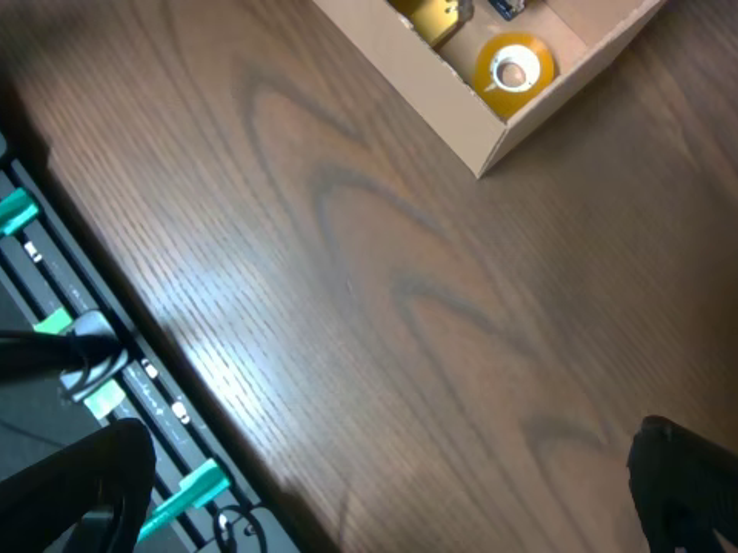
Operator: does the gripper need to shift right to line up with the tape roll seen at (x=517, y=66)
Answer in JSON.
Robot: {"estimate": true}
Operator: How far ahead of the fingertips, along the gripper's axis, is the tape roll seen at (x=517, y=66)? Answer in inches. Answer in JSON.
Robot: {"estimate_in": 12.5}
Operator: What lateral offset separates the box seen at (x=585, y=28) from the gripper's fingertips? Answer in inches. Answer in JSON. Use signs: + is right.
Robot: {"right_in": 5.8}
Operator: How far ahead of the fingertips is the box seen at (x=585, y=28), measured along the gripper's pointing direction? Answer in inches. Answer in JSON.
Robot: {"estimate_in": 13.5}
